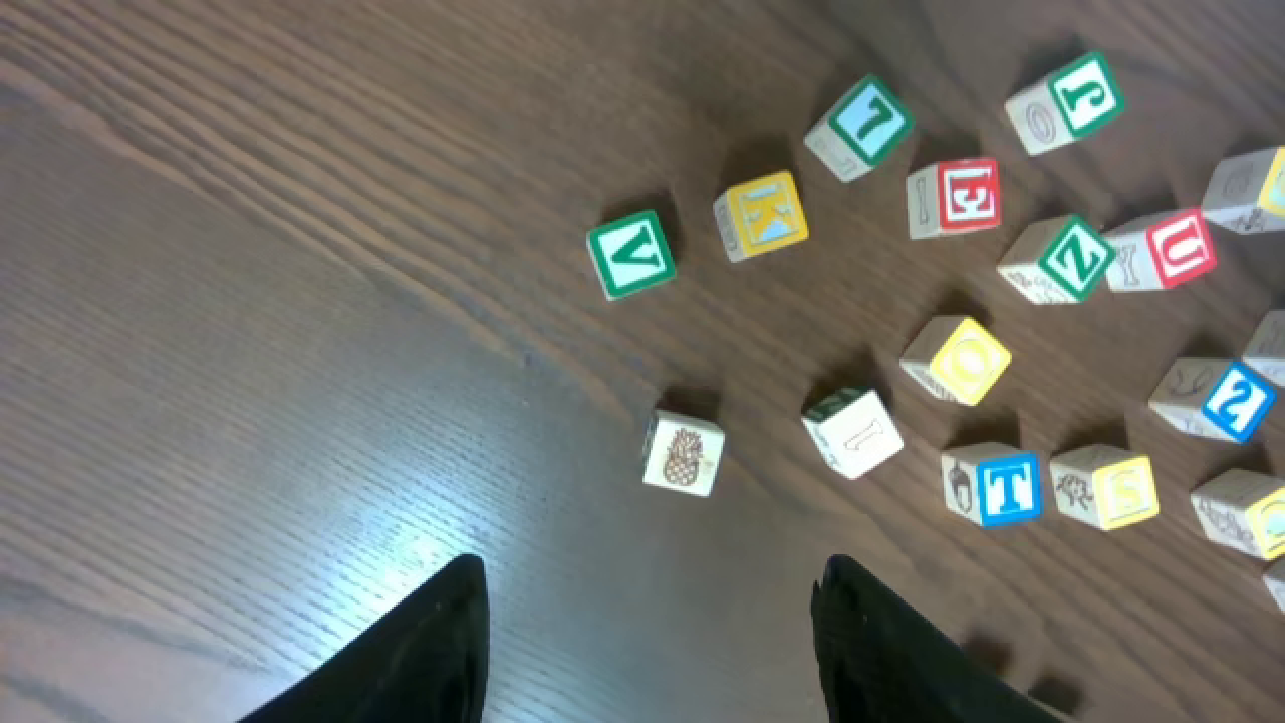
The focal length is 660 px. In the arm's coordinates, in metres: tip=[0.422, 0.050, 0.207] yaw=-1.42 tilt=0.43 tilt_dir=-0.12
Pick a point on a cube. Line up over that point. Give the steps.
Cube: pixel (850, 424)
Going straight down, the gripper lands at: (588, 415)
Offset right in the image ≈ 0.115 m
Offset up in the image ≈ -0.001 m
Image right, in the arm's axes = (cos(yaw), sin(yaw)) = (cos(-1.42), sin(-1.42)) = (0.150, -0.989)
Image up, in the arm's axes = (-sin(yaw), cos(yaw)) = (0.989, 0.150)
Move = offset right × image right + offset up × image up = 0.115 × (0.150, -0.989) + (-0.001) × (0.989, 0.150) = (0.016, -0.114) m
Target = tip + move = (0.422, 0.050) + (0.016, -0.114) = (0.438, -0.064) m
Distance to move = √(0.016² + (-0.114)²) = 0.115 m
Lined up before the move (within 0.02 m)? 0.115 ≥ 0.02, so no
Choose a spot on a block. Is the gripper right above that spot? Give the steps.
Block: pixel (864, 127)
Going straight down, the gripper lands at: (588, 415)
Offset right in the image ≈ 0.118 m
Offset up in the image ≈ 0.128 m
Image right, in the arm's axes = (cos(yaw), sin(yaw)) = (cos(-1.42), sin(-1.42)) = (0.150, -0.989)
Image up, in the arm's axes = (-sin(yaw), cos(yaw)) = (0.989, 0.150)
Move = offset right × image right + offset up × image up = 0.118 × (0.150, -0.989) + 0.128 × (0.989, 0.150) = (0.144, -0.098) m
Target = tip + move = (0.422, 0.050) + (0.144, -0.098) = (0.566, -0.048) m
Distance to move = √(0.144² + (-0.098)²) = 0.174 m
Lined up (within 0.02 m)? 0.174 ≥ 0.02, so no
